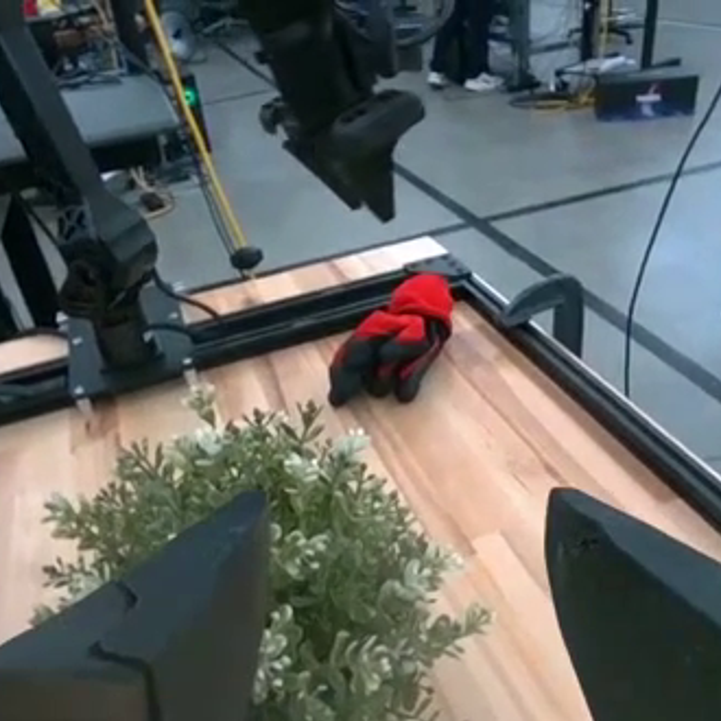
**Does the plant at (359, 636) lie closer than 10 inches to the tips of the claw? Return JSON.**
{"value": true}

